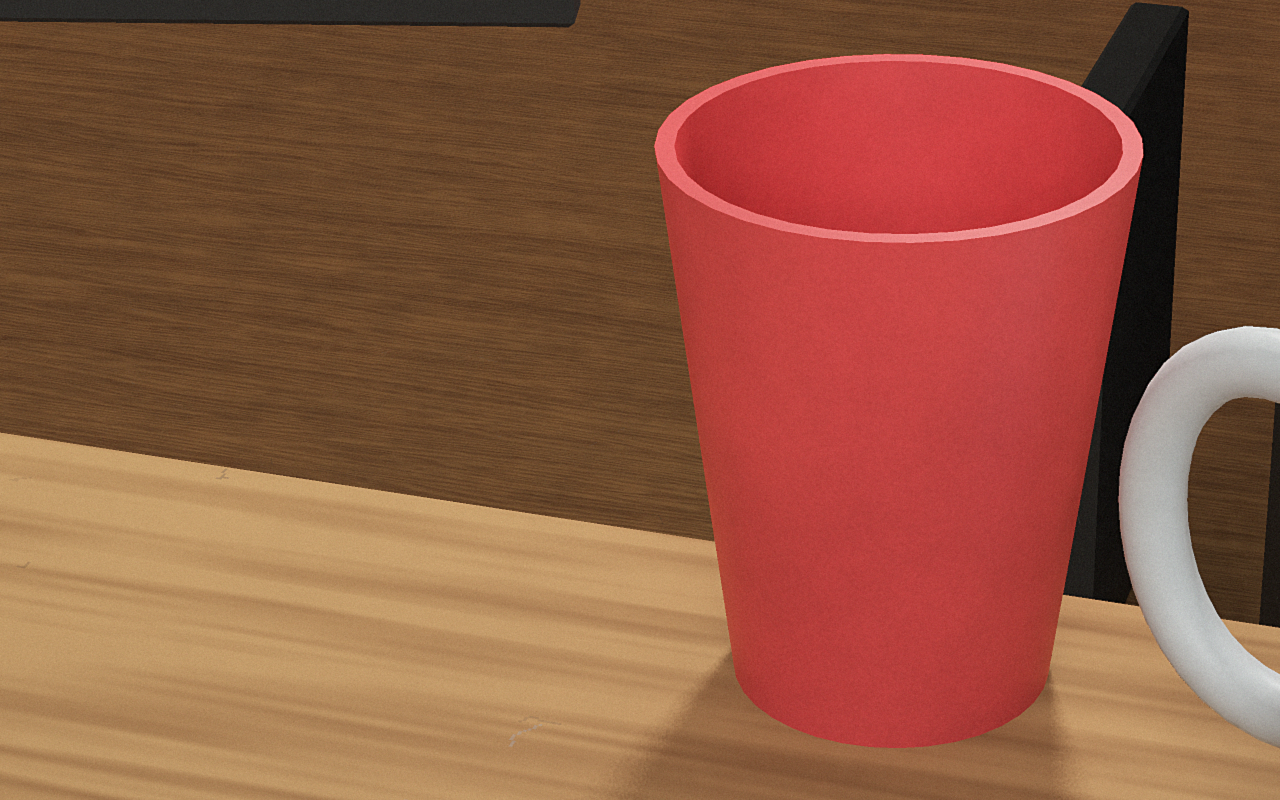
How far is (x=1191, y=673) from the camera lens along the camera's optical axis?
0.48 metres

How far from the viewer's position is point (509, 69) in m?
3.08

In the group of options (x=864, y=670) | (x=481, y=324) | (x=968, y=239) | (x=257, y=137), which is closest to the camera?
(x=968, y=239)

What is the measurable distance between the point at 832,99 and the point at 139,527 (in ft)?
0.49

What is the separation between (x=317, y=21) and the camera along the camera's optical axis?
18.82 inches

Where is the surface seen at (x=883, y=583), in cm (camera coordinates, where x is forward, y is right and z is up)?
(49.8, 3.7, -2.8)

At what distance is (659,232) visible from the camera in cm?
273.6

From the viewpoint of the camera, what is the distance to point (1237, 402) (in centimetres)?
243.7

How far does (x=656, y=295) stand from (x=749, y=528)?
212.4 cm

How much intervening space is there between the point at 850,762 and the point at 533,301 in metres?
2.12

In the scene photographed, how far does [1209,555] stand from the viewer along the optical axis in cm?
223.7

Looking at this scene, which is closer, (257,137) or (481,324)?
(481,324)

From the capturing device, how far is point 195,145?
115.24 inches

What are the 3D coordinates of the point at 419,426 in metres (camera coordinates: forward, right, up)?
(2.434, -0.163, -0.020)

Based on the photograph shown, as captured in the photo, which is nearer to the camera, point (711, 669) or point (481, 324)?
point (711, 669)

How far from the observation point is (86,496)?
1.952 ft

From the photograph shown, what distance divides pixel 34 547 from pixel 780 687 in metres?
0.14

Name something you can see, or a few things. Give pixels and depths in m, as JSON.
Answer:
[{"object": "cup", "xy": [896, 374], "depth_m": 0.476}]
